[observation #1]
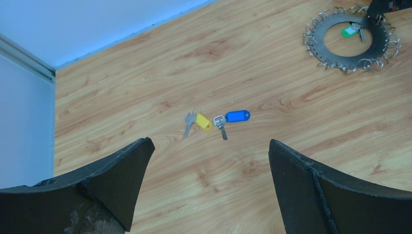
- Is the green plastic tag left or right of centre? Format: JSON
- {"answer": "right"}
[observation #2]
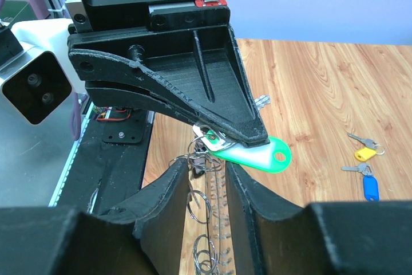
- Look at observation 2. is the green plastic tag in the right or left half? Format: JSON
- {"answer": "right"}
